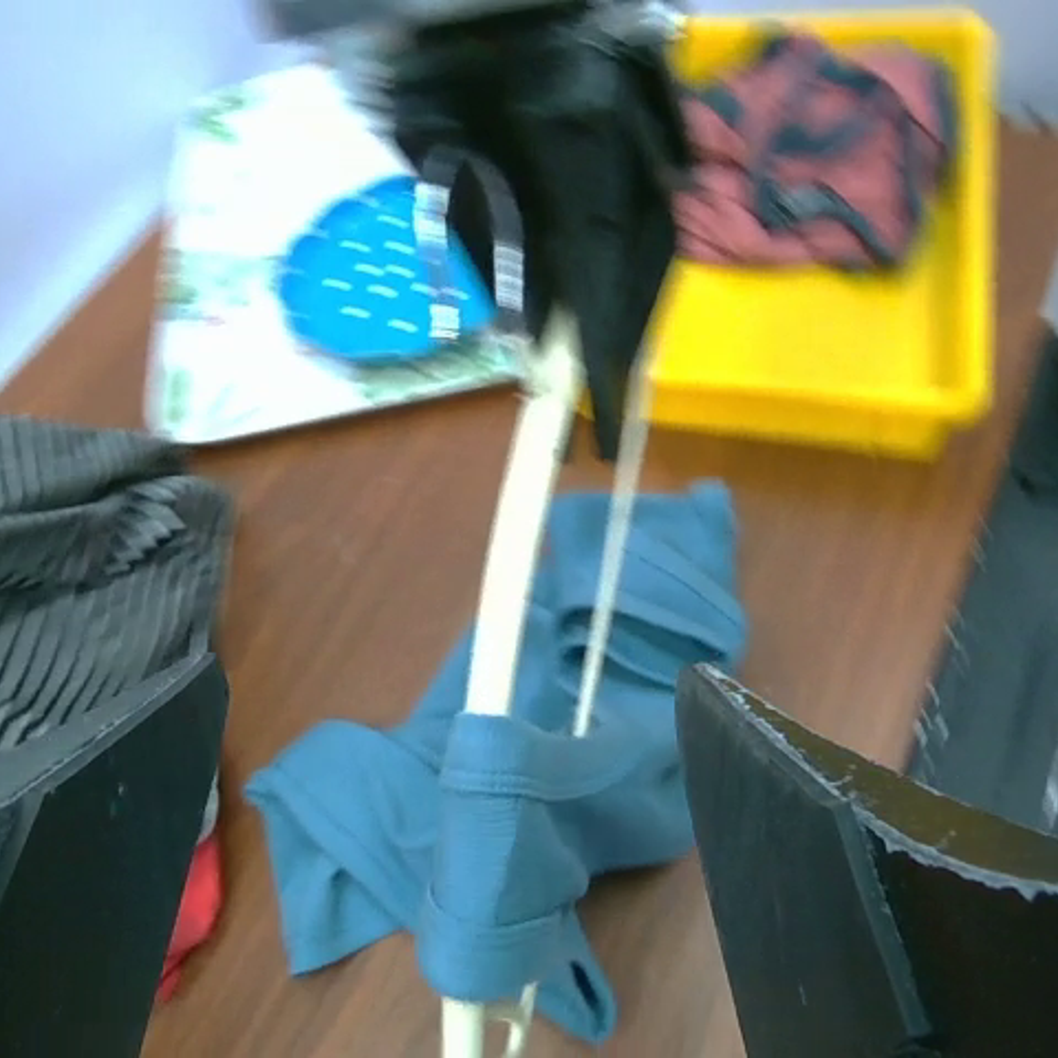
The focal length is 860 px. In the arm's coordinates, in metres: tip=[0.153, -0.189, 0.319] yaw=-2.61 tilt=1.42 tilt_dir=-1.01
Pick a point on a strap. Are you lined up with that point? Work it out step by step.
Strap: at (514, 816)
Where the gripper would land, going straight down: (522, 803)
Offset right in the image ~ -0.002 m
Offset up in the image ~ -0.002 m
Image right, in the arm's axes = (cos(yaw), sin(yaw)) = (cos(-2.61), sin(-2.61)) = (-0.862, -0.507)
Image up, in the arm's axes = (-sin(yaw), cos(yaw)) = (0.507, -0.862)
Move = offset right * image right + offset up * image up = -0.002 * (-0.862, -0.507) + (-0.002) * (0.507, -0.862) = (0.001, 0.003) m
Goal = tip + move = (0.153, -0.189) + (0.001, 0.003) = (0.154, -0.186) m
Distance to move = sqrt(0.001**2 + 0.003**2) = 0.003 m
Lined up (within 0.02 m)? 0.003 < 0.02, so yes
